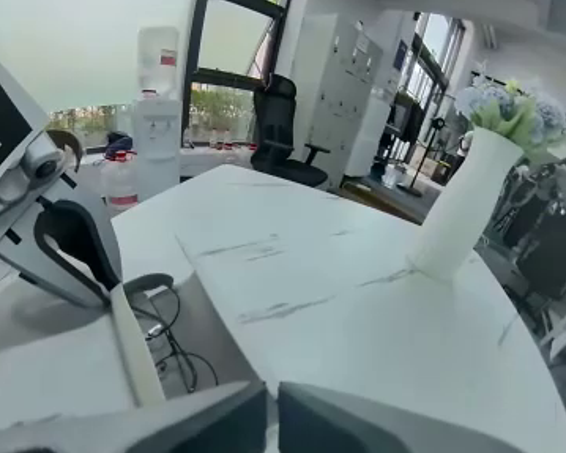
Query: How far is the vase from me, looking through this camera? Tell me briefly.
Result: Maybe 296mm.
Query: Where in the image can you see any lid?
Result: (131, 338)
